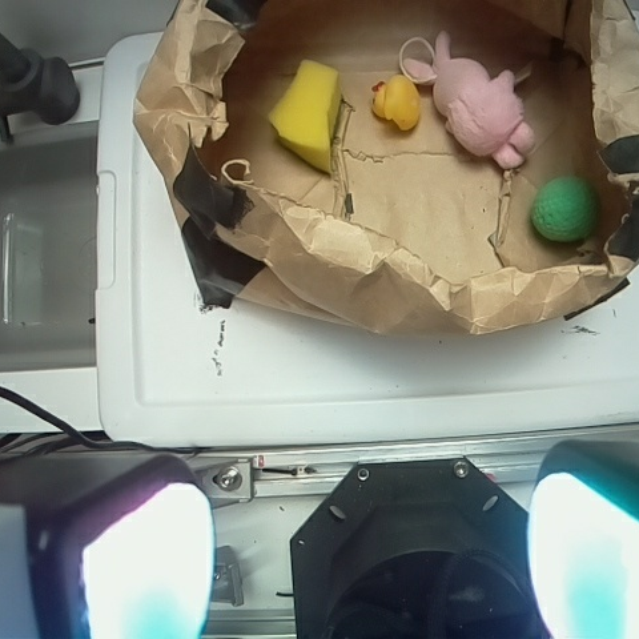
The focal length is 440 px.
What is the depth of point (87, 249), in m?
0.309
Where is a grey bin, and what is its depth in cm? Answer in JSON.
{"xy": [19, 265], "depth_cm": 31.0}
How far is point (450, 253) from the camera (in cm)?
30.1
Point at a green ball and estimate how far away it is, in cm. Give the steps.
Position in the image: (563, 208)
Opposite edges: (530, 209), (598, 209)
Apparent size = 598 − 530 = 68 px
True size ≈ 4.0 cm
Distance = focal length × true size ÷ apparent size = 440 × 4.0 ÷ 68 = 25.9 cm
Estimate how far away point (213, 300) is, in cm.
29.9
